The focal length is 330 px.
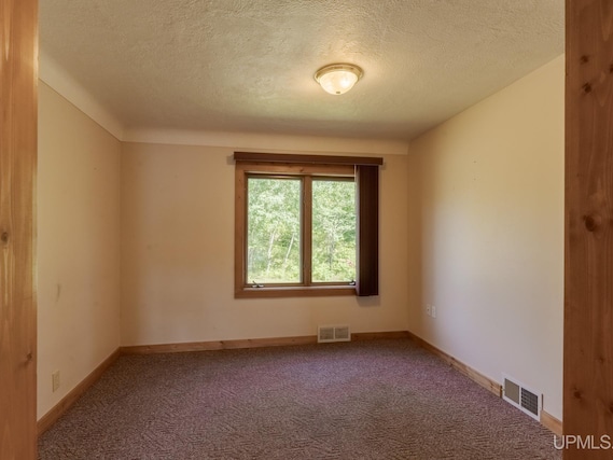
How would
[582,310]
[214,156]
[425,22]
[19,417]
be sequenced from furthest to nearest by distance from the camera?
[214,156], [425,22], [582,310], [19,417]

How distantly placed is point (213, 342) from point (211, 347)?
2.3 inches

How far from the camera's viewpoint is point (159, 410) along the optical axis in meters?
2.32

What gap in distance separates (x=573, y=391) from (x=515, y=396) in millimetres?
2048

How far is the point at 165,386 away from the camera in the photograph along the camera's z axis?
2.70 metres

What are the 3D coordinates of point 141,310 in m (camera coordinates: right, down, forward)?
(-1.72, 0.84, 3.46)

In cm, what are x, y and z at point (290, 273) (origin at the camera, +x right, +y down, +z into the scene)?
(-19, 50, 386)

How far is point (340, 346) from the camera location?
364 cm

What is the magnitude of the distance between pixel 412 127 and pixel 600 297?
10.1 feet

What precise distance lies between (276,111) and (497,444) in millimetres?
2937

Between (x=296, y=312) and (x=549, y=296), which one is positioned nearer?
(x=549, y=296)

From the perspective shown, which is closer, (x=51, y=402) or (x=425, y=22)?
(x=425, y=22)

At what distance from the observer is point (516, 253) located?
2.37 meters

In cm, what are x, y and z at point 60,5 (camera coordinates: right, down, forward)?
(-120, -109, 161)

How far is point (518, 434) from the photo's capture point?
80.7 inches

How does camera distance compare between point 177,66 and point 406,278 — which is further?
point 406,278

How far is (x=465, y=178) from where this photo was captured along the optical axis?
116 inches

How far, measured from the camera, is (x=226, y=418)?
87.7 inches

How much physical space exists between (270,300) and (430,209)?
200 centimetres

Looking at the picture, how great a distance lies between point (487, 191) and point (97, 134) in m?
3.35

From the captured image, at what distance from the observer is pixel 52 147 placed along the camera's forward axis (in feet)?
7.29

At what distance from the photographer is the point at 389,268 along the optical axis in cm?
394

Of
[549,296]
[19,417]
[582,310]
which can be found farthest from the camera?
[549,296]
